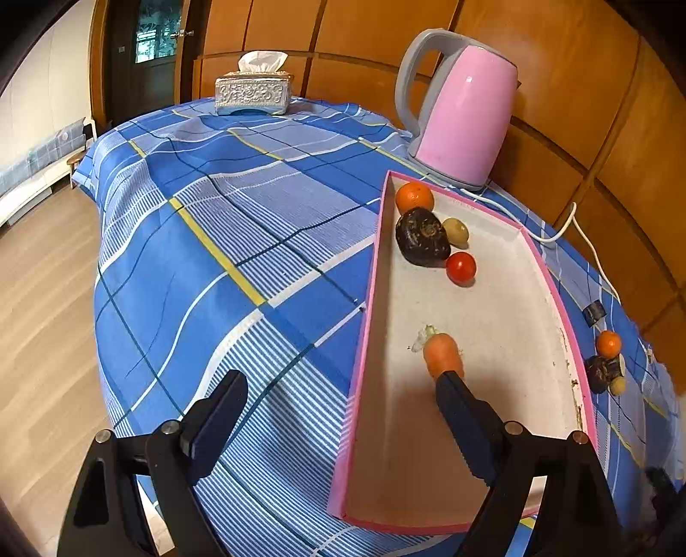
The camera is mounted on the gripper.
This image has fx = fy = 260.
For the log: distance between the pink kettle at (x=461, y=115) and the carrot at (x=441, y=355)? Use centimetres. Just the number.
33.8
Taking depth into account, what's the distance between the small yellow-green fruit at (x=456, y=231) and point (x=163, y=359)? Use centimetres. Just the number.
27.6
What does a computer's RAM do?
Temporarily holds data that's in use
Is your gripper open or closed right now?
My gripper is open, with its two fingers spread wide apart.
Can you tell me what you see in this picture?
I see a table with a blue plaid cloth, a pink-edged white tray holding a few fruits and vegetables, a pink and grey kettle, and a silver tissue box, with wood panelling behind.
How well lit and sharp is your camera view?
Fairly bright and mostly clear, slightly soft
